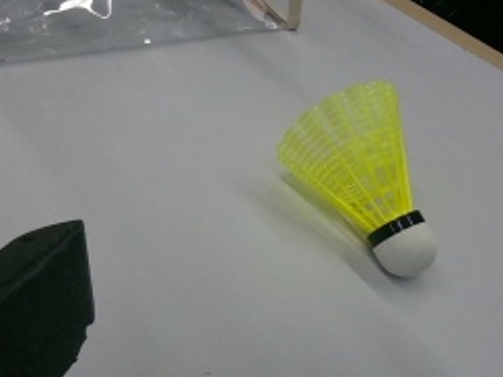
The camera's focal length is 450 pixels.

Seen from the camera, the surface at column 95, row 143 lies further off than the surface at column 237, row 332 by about 63 mm.
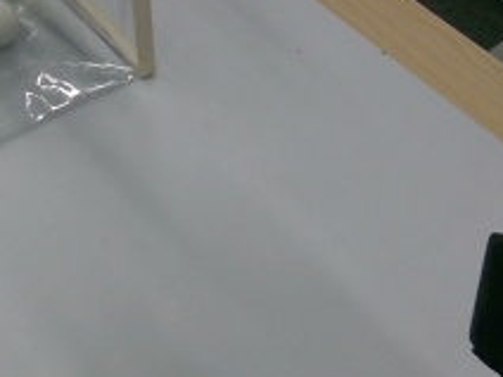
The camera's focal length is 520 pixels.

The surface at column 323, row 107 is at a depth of 330 mm.
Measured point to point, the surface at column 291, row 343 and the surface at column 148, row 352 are 67 mm apart.
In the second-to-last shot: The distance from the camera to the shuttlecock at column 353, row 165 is 193 mm.
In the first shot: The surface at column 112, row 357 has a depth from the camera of 151 mm.
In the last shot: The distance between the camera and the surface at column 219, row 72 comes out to 329 mm.
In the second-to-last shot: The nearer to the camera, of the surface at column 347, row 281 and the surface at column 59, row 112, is the surface at column 347, row 281.
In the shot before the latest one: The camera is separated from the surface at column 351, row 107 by 190 mm.
